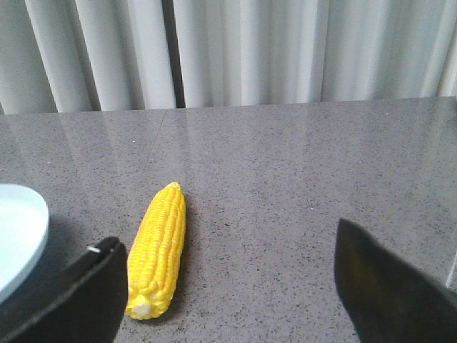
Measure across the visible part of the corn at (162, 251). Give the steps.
Actual span ~ 4.3 cm
Edge pixels: (133, 246), (180, 255)
Span in pixels = sqrt((180 - 133)**2 + (255 - 246)**2) = 48 px
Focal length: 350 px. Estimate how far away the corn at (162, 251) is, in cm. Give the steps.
Distance from the camera = focal length * actual span / span in pixels = 350 * 4.3 / 48 = 31.4 cm
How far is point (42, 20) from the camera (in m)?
0.632
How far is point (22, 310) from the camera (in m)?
0.074
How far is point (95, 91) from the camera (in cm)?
72.6
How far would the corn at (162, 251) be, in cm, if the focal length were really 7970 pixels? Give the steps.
Distance from the camera = focal length * actual span / span in pixels = 7970 * 4.3 / 48 = 714.0 cm
